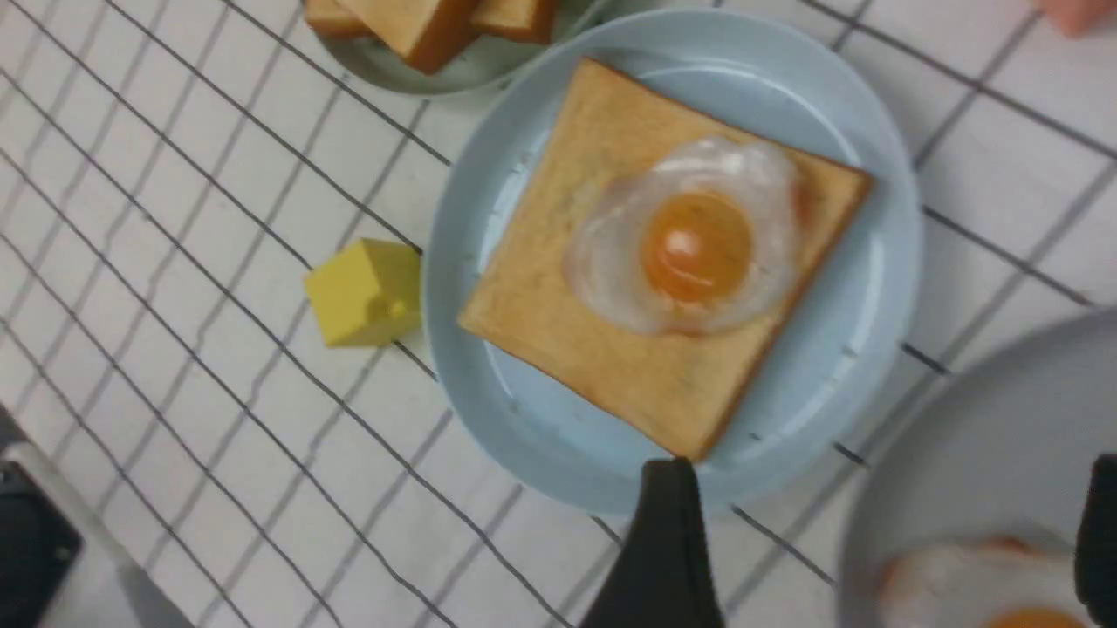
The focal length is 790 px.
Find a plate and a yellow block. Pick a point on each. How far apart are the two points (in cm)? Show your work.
Plate: pixel (873, 287), depth ≈ 28.1 cm
Yellow block: pixel (365, 293), depth ≈ 33.6 cm
Offset in the image plane ≈ 19.5 cm
Depth offset = 33.6 - 28.1 = 5.5 cm
Total distance = √(offset in the image plane² + depth offset²) = √(19.5² + 5.5²) = 20.3 cm
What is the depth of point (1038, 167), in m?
0.260
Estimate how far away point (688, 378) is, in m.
0.286
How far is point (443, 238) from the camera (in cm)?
34.6
